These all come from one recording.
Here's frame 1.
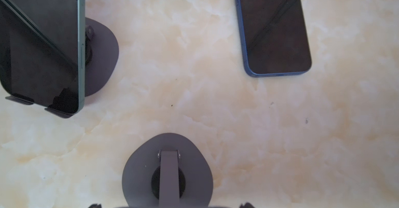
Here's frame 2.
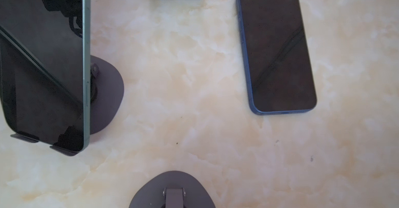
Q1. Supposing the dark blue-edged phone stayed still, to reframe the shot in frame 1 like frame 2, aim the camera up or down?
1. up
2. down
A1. 1.

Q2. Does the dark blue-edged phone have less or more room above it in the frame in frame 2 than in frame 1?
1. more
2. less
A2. 1.

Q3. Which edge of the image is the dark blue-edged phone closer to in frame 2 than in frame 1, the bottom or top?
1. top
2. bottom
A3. 2.

